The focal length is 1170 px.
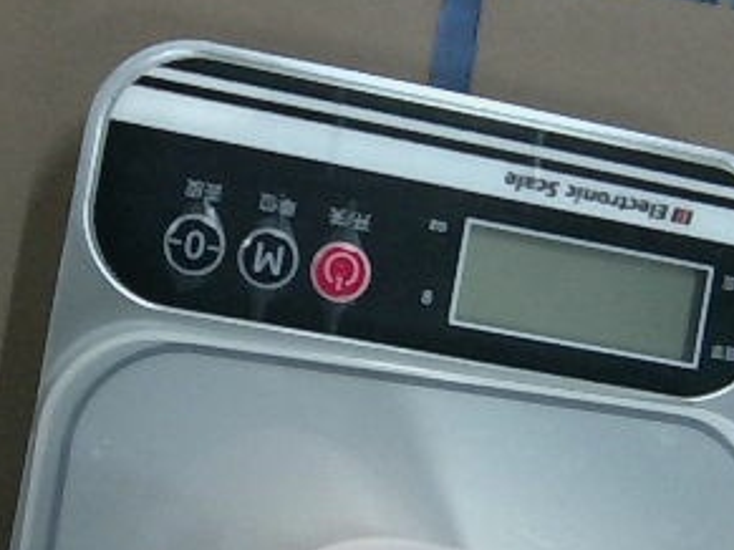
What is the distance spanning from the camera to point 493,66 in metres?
0.26

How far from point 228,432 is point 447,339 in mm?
51

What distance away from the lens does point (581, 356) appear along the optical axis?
0.798ft

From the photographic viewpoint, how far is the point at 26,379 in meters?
0.23

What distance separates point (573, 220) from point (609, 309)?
19mm

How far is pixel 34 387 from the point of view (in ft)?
0.76

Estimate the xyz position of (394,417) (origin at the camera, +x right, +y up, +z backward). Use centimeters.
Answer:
(0.5, -2.6, -21.8)

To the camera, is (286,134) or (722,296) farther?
(722,296)

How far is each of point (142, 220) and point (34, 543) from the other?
63 mm

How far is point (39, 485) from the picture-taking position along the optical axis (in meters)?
0.20

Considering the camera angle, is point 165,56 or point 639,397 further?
point 639,397

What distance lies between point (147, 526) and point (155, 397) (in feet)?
0.07

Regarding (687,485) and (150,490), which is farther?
(687,485)

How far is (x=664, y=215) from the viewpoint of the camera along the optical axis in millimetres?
248

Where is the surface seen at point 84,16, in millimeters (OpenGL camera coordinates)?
(-57, 53, -235)

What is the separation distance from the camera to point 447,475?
0.22 m

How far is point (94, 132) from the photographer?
8.53 inches

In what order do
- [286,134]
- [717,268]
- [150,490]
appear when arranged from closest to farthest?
[150,490], [286,134], [717,268]

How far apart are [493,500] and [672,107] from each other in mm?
103

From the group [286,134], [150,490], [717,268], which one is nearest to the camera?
[150,490]

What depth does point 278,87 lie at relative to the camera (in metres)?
0.23

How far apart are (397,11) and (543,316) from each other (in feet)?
0.23

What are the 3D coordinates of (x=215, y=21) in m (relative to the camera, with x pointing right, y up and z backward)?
(-0.031, 0.053, -0.242)
